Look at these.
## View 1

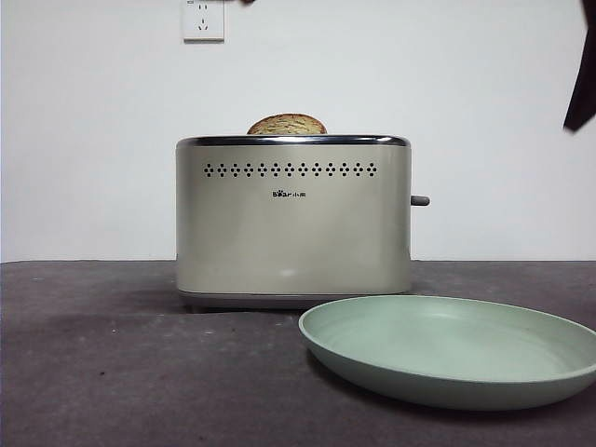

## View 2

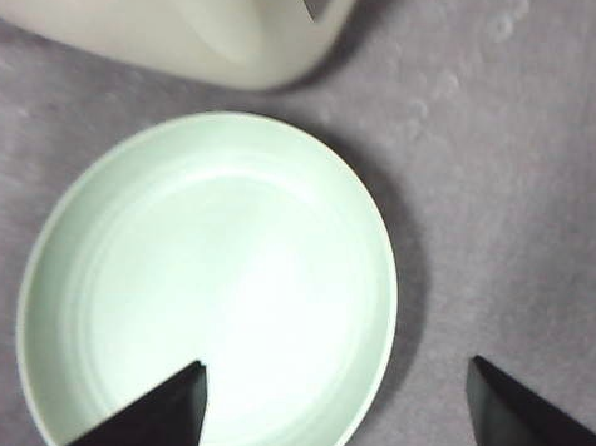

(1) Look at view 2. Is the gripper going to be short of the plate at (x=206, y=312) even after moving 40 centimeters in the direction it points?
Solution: no
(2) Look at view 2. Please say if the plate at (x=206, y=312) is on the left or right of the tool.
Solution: left
